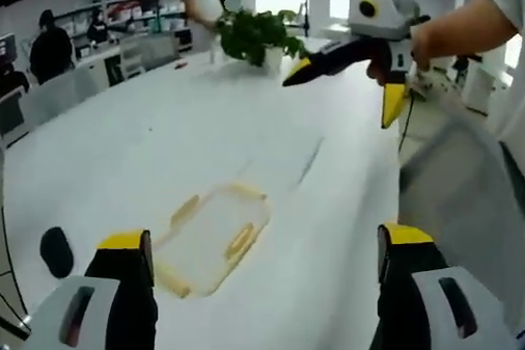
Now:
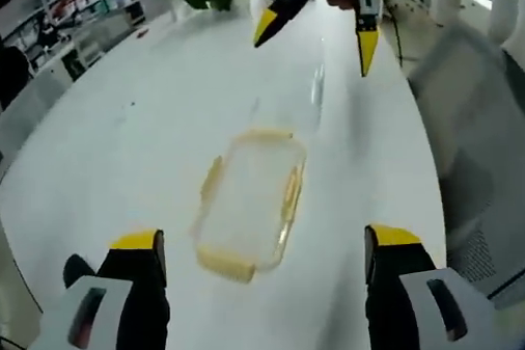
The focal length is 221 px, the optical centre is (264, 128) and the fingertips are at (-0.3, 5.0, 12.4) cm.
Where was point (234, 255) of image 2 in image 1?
[179, 275]
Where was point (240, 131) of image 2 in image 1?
[226, 181]
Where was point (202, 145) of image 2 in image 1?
[193, 181]
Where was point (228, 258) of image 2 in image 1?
[174, 275]
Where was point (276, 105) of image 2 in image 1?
[264, 167]
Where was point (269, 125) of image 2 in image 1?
[251, 183]
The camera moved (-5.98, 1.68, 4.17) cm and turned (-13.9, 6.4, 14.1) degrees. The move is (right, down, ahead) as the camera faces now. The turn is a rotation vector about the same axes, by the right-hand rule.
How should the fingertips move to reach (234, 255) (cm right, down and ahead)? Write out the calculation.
Same point in image 1: (179, 275)
Lens distortion: too large to triangulate
Estimated depth ≈ 20.9 cm
Right of the camera ≈ -3.3 cm
Down from the camera ≈ 13.7 cm
Offset = (right, down, depth) - fingertips = (-3.3, 13.7, 20.9) - (-0.3, 5.0, 12.4) = (-3.0, 8.7, 8.5) cm
Would closing now pinch that exact spot? no
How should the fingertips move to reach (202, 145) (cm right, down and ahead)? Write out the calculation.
Same point in image 1: (193, 181)
Lens distortion: too large to triangulate
Estimated depth ≈ 32.8 cm
Right of the camera ≈ -9.5 cm
Down from the camera ≈ 2.7 cm
Offset = (right, down, depth) - fingertips = (-9.5, 2.7, 32.8) - (-0.3, 5.0, 12.4) = (-9.2, -2.3, 20.4) cm
Would closing now pinch that exact spot? no
